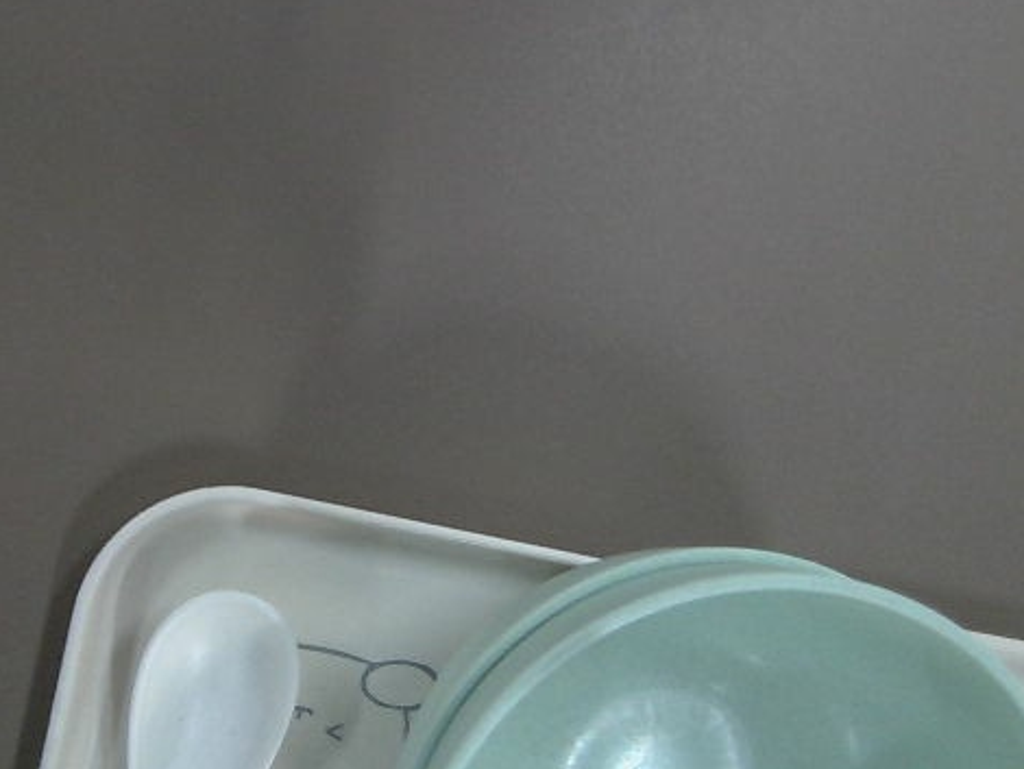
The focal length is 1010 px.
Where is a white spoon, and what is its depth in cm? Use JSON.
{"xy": [212, 704], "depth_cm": 22.9}
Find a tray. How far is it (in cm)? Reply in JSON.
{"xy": [382, 595], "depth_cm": 24.9}
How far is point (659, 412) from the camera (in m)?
0.26
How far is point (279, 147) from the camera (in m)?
0.24
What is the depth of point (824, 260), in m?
0.27
